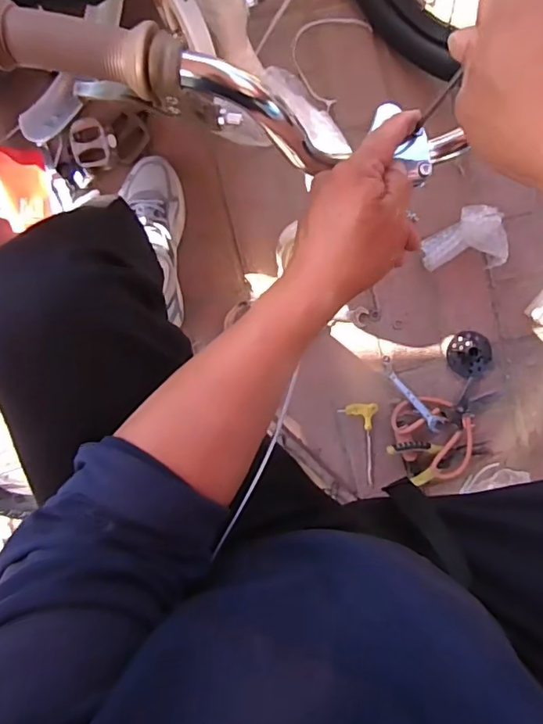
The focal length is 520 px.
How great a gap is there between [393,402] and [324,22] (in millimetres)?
601

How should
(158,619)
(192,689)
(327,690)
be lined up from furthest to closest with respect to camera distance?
(158,619) > (327,690) > (192,689)

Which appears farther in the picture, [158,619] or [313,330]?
[313,330]

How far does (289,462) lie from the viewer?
0.475m

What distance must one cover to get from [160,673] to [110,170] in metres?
0.733

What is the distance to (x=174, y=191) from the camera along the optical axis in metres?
0.778

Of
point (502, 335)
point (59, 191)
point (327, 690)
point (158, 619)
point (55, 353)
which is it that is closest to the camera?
point (327, 690)

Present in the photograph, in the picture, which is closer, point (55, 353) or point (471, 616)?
point (471, 616)

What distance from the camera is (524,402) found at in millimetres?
883

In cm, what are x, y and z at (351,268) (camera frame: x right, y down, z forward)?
(5.5, -6.4, 35.5)

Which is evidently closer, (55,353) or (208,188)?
(55,353)

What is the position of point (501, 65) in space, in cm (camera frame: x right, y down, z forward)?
(10.6, -13.7, 23.9)

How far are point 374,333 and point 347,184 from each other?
0.527 meters

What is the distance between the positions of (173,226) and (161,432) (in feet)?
1.634

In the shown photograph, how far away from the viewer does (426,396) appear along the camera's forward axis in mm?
867

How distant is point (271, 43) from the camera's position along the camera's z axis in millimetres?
777

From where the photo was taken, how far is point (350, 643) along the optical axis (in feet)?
0.961

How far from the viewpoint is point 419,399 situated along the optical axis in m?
0.859

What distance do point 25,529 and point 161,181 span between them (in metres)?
0.583

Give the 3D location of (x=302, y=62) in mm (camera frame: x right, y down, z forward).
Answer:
(48, -461, 799)

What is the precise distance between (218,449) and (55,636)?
5.73 inches

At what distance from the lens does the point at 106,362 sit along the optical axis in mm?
370

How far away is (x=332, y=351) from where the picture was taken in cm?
85.8
